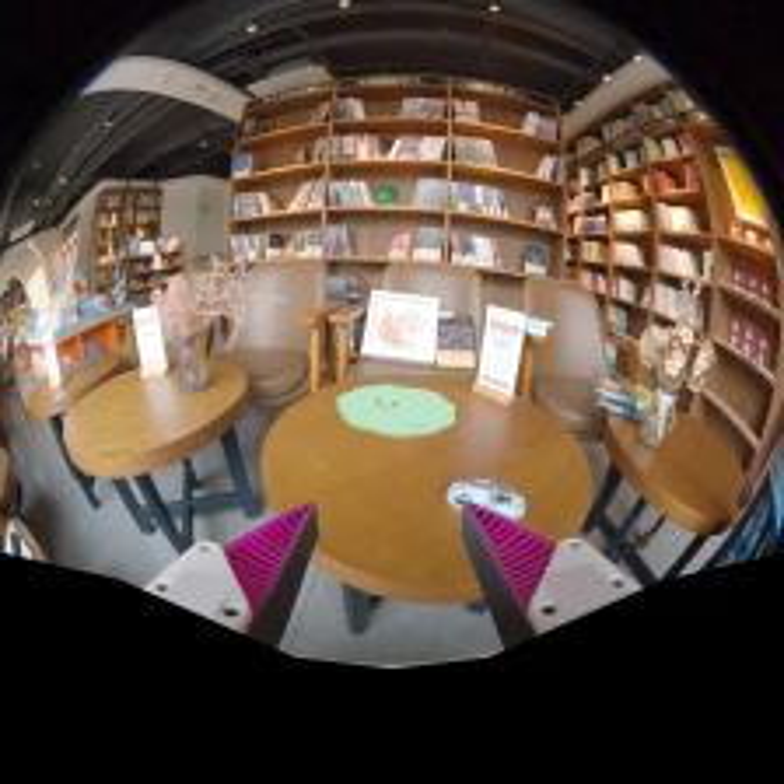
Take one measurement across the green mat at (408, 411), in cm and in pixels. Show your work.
Real size ≈ 23.8 cm
Edge pixels: (341, 411), (453, 411)
Apparent size = 453 - 341 = 112 px
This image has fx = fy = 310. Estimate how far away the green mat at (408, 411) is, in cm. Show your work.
Distance = focal length · real size / apparent size = 310 · 23.8 / 112 = 65.9 cm
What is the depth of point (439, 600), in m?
0.287
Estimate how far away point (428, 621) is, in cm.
66.3
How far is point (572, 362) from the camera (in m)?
1.235
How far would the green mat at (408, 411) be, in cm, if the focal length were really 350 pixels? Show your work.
Distance = focal length · real size / apparent size = 350 · 23.8 / 112 = 74.4 cm
